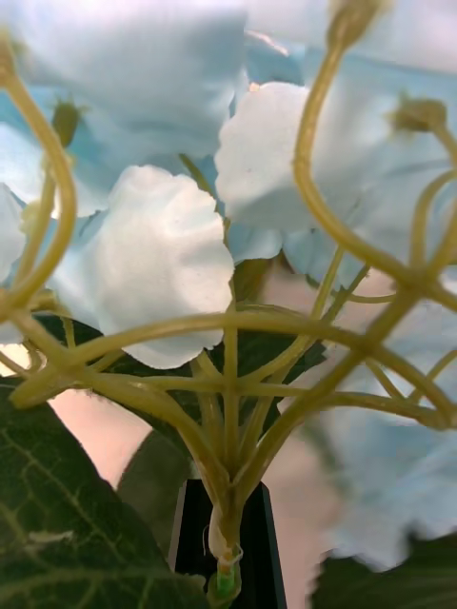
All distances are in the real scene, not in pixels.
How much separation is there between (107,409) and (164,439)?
3.1 cm

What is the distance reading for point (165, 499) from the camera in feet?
0.537

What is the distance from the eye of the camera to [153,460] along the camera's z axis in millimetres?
172

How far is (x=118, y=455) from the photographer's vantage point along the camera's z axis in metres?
0.176

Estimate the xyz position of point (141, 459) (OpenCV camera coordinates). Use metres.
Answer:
(-0.040, 0.072, 0.174)

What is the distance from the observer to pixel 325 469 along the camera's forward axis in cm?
17.8

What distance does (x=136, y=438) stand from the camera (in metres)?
0.177

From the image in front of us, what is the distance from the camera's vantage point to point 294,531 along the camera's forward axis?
0.601ft

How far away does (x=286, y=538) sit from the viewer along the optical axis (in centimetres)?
18.3

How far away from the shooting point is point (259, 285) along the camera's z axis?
0.180 meters

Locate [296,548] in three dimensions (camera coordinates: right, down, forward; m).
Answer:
(0.035, 0.121, 0.183)

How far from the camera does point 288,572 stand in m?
0.182

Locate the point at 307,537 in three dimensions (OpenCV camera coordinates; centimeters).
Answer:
(4.1, 11.6, 18.4)
